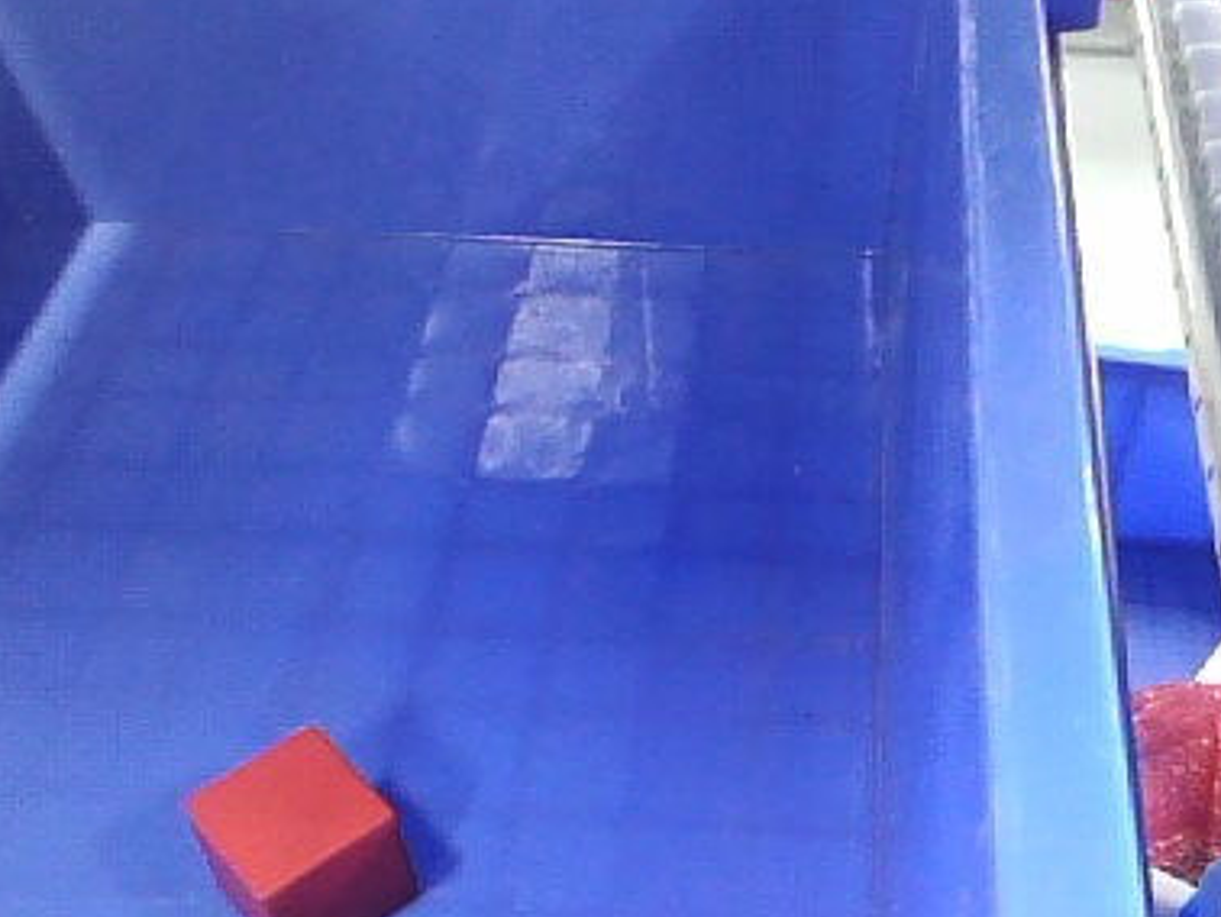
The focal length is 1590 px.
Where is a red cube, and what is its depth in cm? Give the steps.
Position in the image: (302, 841)
Edges: (231, 894), (379, 795)
Apparent size = sqrt((379 - 231)**2 + (894 - 795)**2) = 178 px
True size ~ 3.9 cm
Depth = focal length * true size / apparent size = 1590 * 3.9 / 178 = 34.8 cm
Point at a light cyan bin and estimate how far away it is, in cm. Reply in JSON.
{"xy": [531, 379], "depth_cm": 52.5}
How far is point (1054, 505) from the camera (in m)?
0.241
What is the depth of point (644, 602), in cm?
46.0
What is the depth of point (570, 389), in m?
0.522
